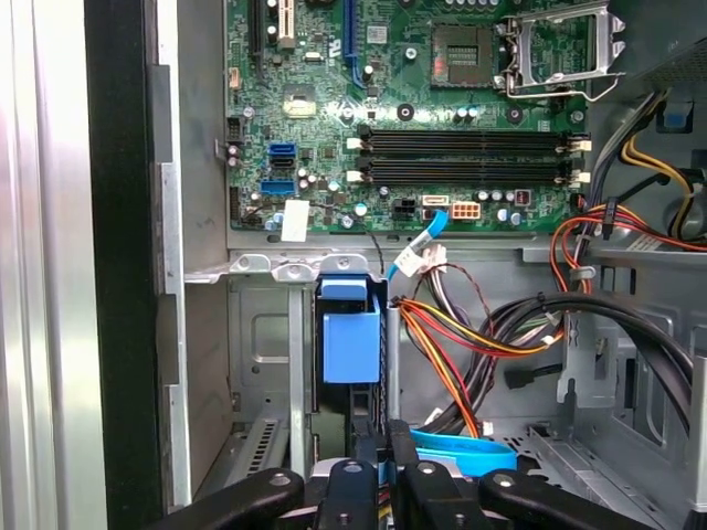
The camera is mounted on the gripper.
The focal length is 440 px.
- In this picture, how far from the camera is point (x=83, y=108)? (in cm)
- ~30.4cm
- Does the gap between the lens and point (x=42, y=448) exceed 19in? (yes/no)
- no
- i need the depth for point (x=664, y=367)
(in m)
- ~0.210m
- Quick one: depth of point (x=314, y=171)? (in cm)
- ~29.2cm
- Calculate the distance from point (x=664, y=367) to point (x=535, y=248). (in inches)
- ~4.6in
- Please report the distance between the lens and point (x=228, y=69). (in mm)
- ~286mm
